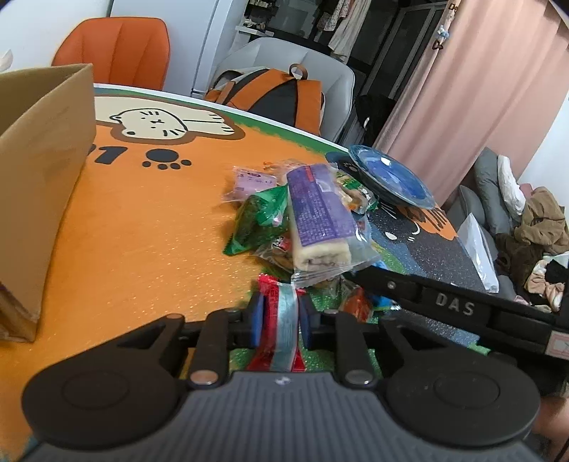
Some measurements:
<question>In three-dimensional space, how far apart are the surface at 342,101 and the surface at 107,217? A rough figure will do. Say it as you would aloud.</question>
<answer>seven hundred sixteen millimetres</answer>
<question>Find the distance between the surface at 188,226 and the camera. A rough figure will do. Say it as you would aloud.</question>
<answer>one hundred ninety-five millimetres</answer>
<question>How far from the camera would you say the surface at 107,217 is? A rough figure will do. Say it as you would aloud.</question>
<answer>one hundred seventy millimetres</answer>
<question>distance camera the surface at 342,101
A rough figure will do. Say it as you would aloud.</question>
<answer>six hundred ninety-one millimetres</answer>
